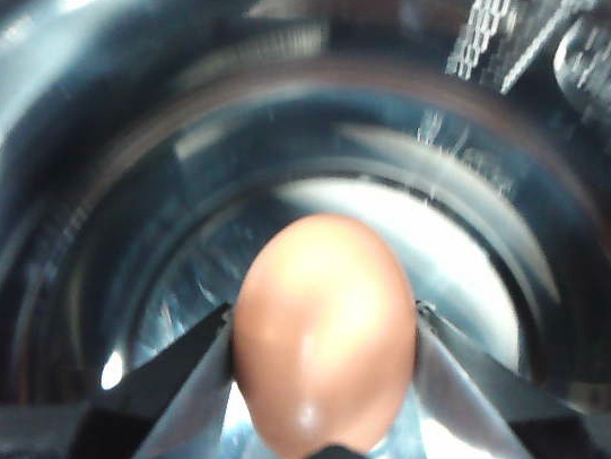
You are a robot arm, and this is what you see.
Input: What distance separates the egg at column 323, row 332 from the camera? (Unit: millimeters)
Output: 101 millimeters.
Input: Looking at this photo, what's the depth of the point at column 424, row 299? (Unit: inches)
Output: 7.1 inches.
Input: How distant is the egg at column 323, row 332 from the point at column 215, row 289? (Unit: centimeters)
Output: 8.8 centimeters.
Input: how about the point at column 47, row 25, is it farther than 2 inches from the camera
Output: Yes.
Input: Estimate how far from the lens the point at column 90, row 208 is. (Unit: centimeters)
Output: 14.7 centimeters.
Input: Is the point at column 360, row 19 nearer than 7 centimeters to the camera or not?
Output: No.
